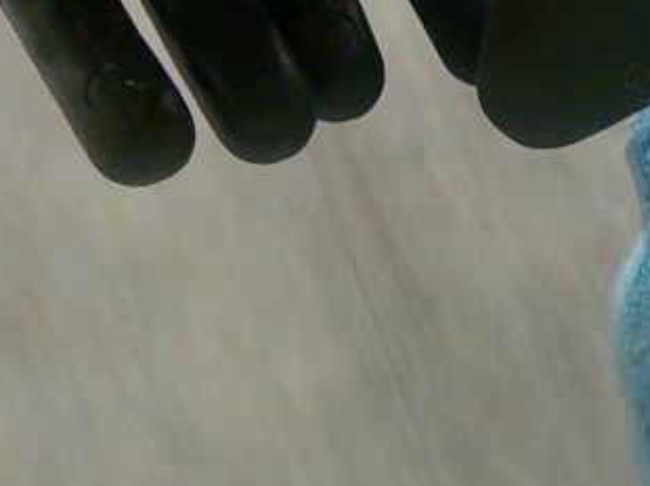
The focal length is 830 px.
> What distance separates pixel x=89, y=459 from the camera? Measure in inches. Roughly is fine.
24
> how far between pixel x=89, y=459 and pixel x=292, y=376
Measure in inches. Roughly is fine.
6
> From this vantage point, how far off is pixel x=617, y=417? Measure in inches. Roughly is fine.
27
> Compute the depth of pixel x=594, y=336 in camera coordinates. Measure in inches. Roughly is fine.
27
> what is distance of pixel x=221, y=451 to the camera
Measure in inches. Roughly is fine.
24
> Let me know the depth of pixel x=63, y=212. Measure in inches. Roughly is fine.
25
> How far into the scene is pixel x=292, y=376, counting from the camera? Measure in inches. Roughly is fine.
25
> Estimate the camera's range to pixel x=30, y=369. Measure in inches. Roughly is fine.
24
